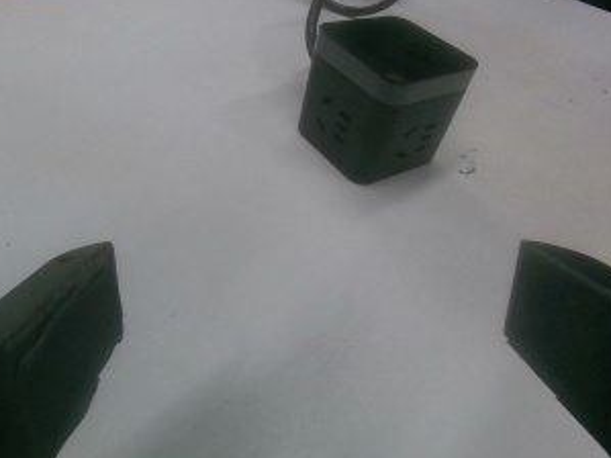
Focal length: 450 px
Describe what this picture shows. A dark cube-shaped power socket with a grey band and a cable sits on a white surface, with two dark gripper fingers at the sides.
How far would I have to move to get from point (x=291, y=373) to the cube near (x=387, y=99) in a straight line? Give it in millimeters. About 118mm apart.
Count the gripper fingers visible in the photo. Two gripper fingers
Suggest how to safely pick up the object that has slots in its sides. Grip opposite sides, avoiding the cable
